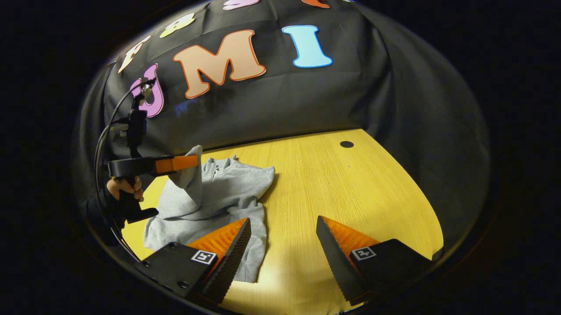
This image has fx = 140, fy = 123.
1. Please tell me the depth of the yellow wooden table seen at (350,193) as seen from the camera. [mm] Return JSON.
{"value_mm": 325}
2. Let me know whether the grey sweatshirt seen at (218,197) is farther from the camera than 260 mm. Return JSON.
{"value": true}
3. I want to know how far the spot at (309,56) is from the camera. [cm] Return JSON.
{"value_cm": 42.8}
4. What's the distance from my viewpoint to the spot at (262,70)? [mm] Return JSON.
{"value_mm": 465}
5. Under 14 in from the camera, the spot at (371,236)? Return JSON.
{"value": true}
